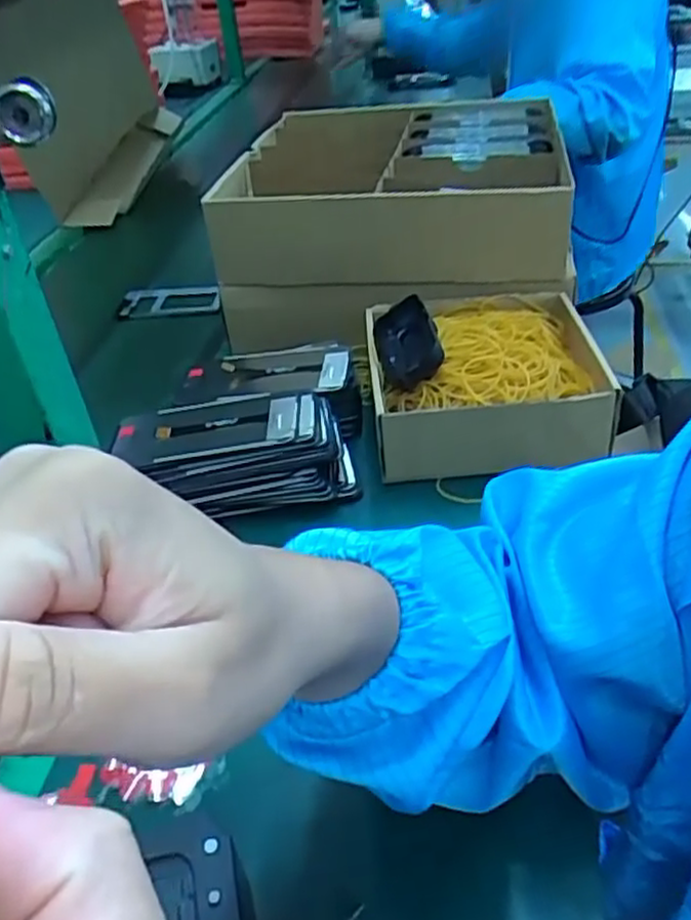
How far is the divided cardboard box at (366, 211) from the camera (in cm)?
84.6
